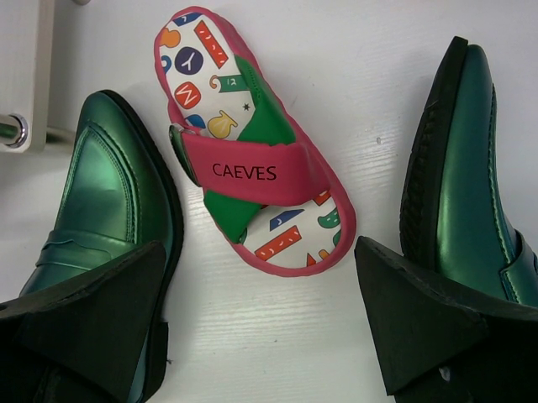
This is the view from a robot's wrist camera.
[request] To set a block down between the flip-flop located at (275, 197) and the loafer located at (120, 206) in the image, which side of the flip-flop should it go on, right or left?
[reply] Left.
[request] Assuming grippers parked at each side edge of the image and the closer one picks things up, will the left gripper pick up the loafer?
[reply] Yes.
